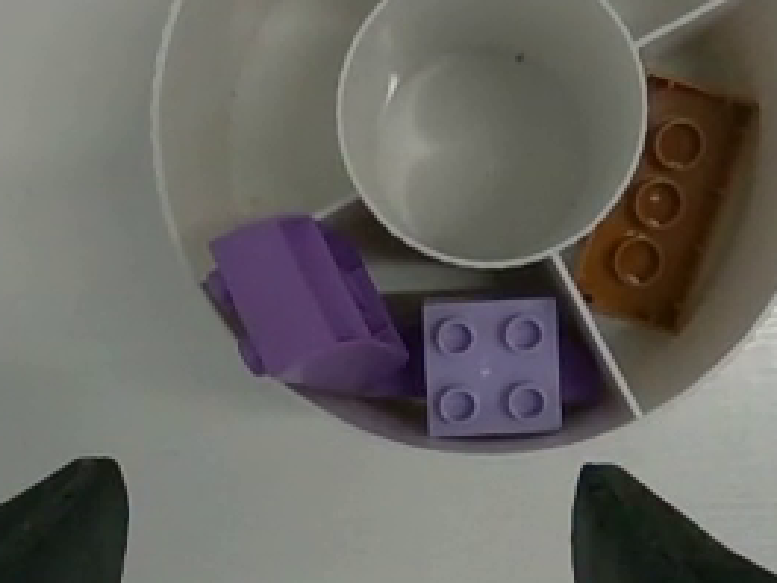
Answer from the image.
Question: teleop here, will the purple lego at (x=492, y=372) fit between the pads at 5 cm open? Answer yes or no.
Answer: Yes

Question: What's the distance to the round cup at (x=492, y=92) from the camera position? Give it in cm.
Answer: The round cup at (x=492, y=92) sits about 31.5 cm away.

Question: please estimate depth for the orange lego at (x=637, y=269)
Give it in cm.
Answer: That's 30.4 cm.

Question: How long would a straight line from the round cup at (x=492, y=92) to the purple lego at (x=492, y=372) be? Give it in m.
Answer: Roughly 0.092 m in a straight line.

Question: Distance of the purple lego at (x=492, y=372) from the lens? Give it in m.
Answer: About 0.264 m.

